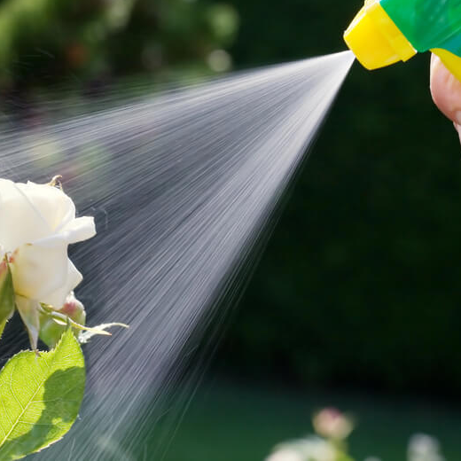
How far from the plastic spray nozzle @ column 376, row 37 is the white rose @ column 26, row 243?
a) 21.6cm
b) 10.9cm
c) 5.5cm

a

How far does the camera sit from the plastic spray nozzle @ column 376, row 37?
a) 101.1cm
b) 53.5cm

b

Could you tell me the width of the plastic spray nozzle @ column 376, row 37, in centimetres?

2.0cm

